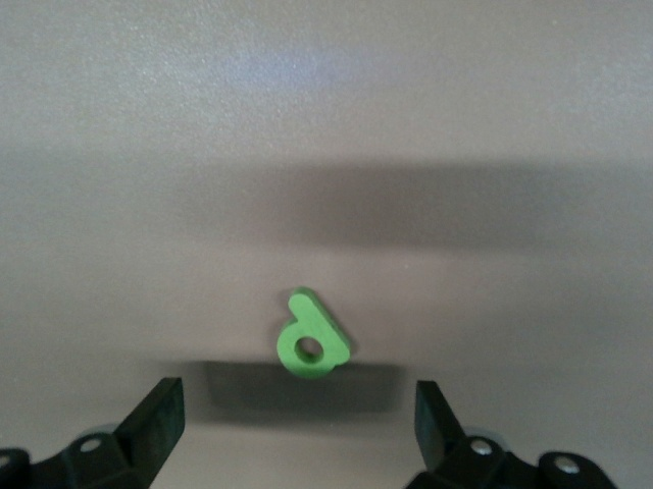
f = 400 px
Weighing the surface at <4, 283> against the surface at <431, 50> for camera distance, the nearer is the surface at <431, 50>.
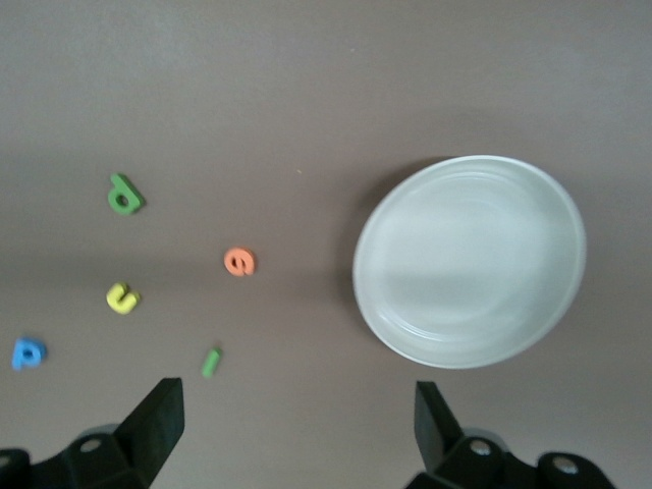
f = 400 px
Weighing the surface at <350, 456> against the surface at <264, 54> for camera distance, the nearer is the surface at <264, 54>.
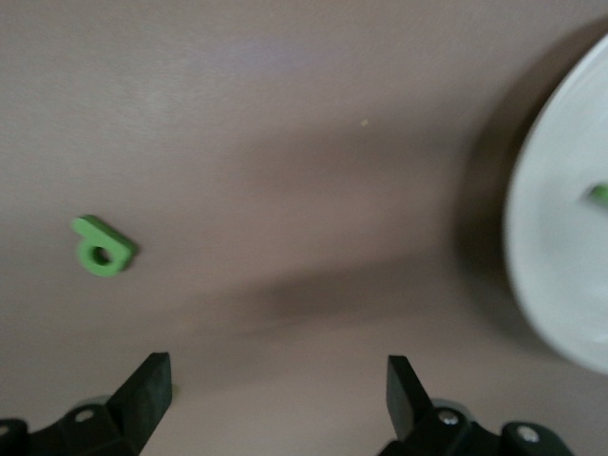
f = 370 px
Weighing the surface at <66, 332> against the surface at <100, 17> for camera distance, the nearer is the surface at <100, 17>.
